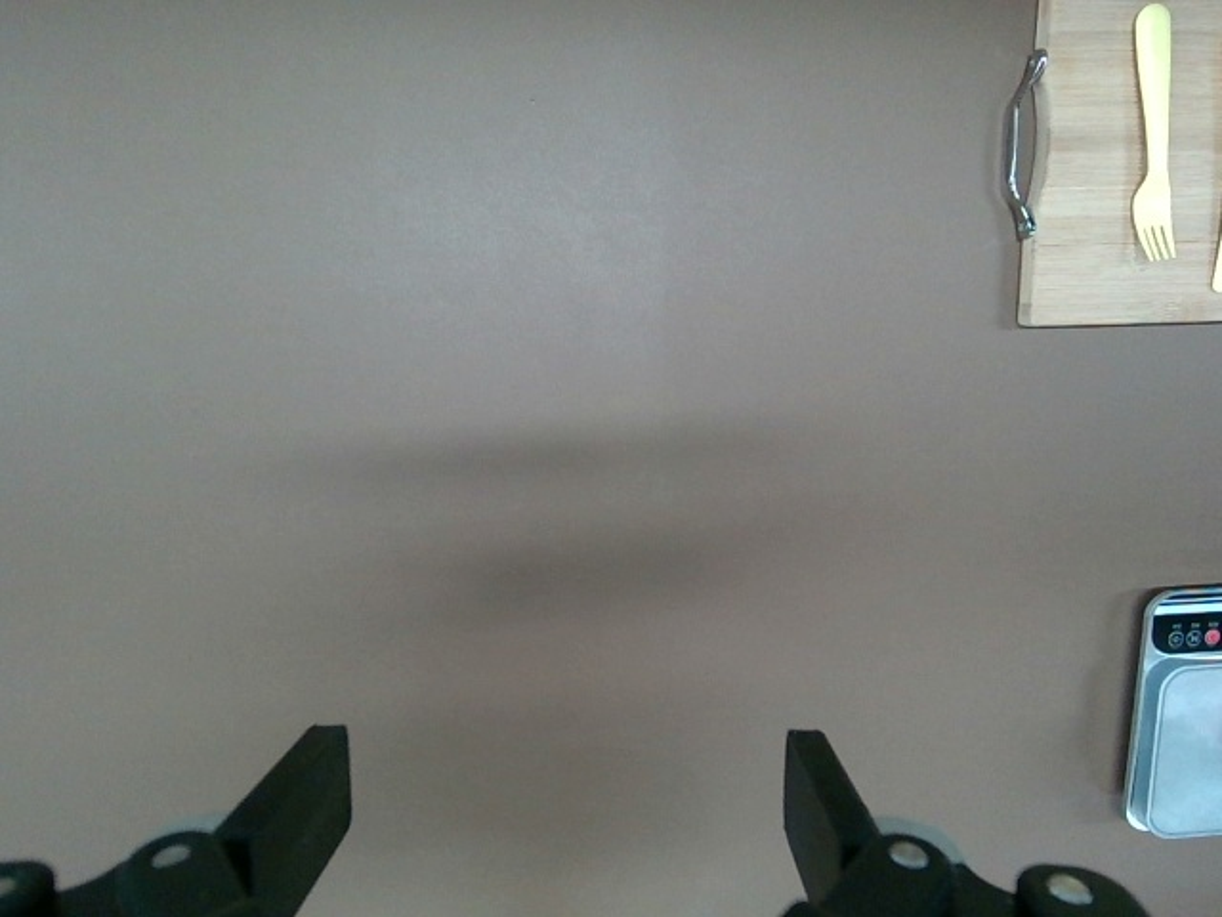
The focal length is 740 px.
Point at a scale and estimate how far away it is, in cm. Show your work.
Position in the image: (1173, 782)
Opposite edges: (1173, 589), (1173, 837)
Size in the image = 837 − 589 = 248 px
Actual size ≈ 19.8 cm
Distance = focal length × actual size ÷ size in the image = 740 × 19.8 ÷ 248 = 59.1 cm
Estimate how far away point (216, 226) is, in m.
0.469
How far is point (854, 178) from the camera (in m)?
0.490
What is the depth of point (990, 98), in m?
0.486
